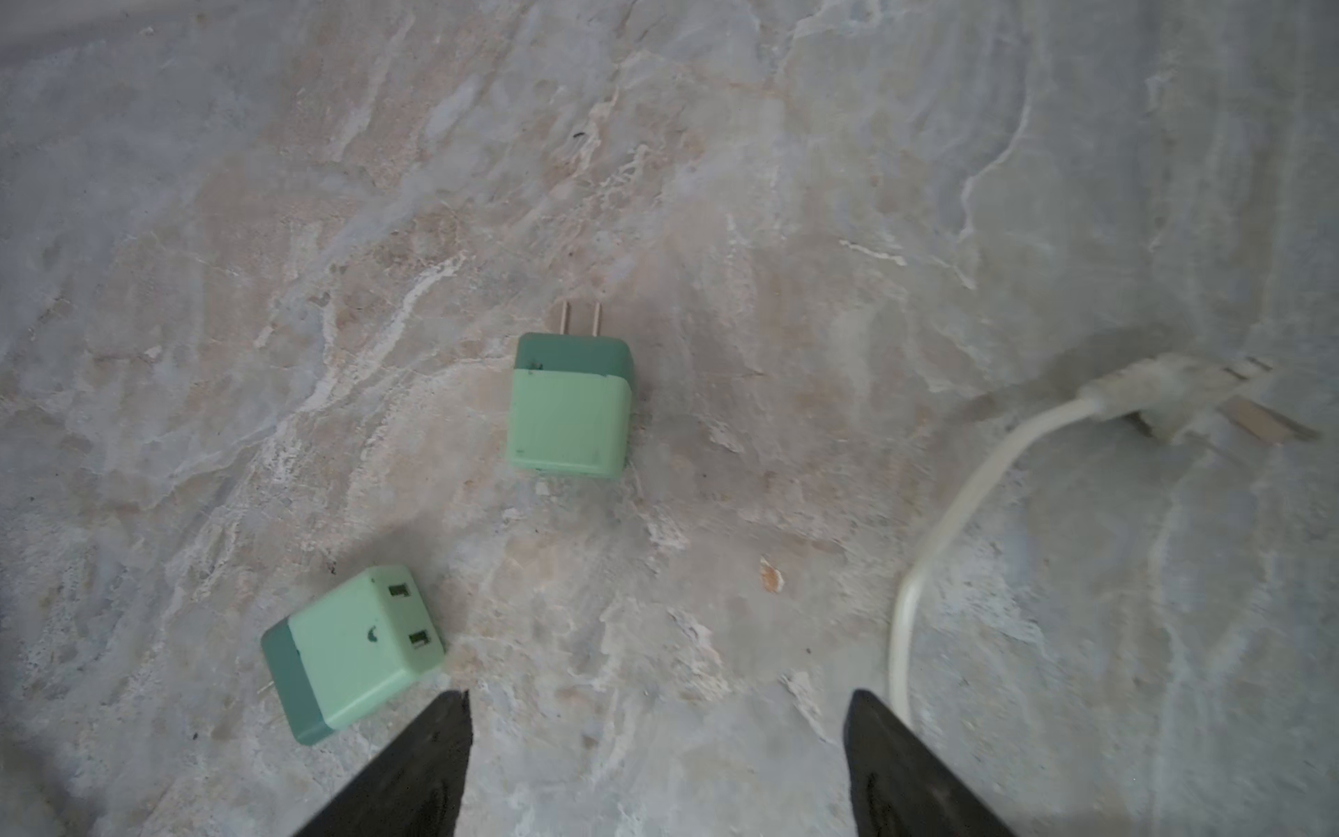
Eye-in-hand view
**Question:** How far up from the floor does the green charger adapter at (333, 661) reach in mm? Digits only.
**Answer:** 27

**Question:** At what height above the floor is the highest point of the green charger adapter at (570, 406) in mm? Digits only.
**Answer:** 26

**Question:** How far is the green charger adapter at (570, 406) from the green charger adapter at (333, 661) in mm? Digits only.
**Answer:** 112

